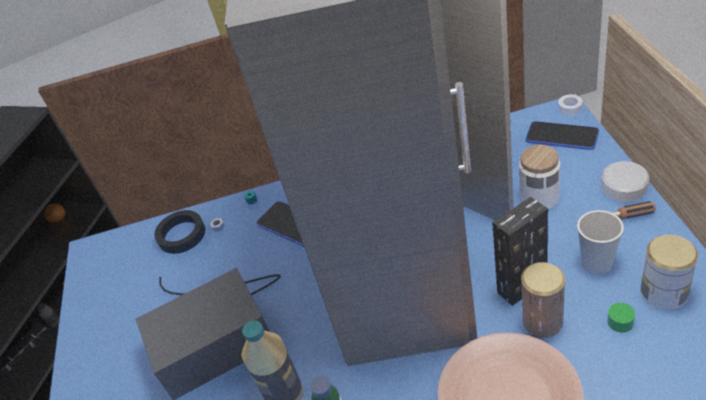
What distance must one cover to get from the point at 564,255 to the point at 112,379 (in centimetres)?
84.7

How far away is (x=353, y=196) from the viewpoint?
892 mm

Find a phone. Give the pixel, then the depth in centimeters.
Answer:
(563, 135), 145.8 centimeters

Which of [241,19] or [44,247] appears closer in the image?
[241,19]

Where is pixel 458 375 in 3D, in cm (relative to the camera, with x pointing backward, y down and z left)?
(-109.6, 28.1, -16.9)

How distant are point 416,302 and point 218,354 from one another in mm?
360

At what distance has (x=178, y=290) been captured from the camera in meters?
1.36

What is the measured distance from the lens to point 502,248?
110.3 centimetres

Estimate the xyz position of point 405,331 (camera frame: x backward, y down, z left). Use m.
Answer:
(-1.105, 0.212, -0.084)

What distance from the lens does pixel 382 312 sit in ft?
3.50

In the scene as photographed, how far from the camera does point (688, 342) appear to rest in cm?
107.6

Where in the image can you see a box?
(519,246)

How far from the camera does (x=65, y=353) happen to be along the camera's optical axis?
1.30 m

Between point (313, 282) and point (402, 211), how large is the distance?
0.44 meters

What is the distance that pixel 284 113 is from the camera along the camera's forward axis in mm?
794

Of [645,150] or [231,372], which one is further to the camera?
[645,150]

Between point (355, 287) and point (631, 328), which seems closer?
point (355, 287)

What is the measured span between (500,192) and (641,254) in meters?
0.27

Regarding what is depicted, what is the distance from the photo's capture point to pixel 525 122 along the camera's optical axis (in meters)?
1.52

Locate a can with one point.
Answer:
(543, 299)
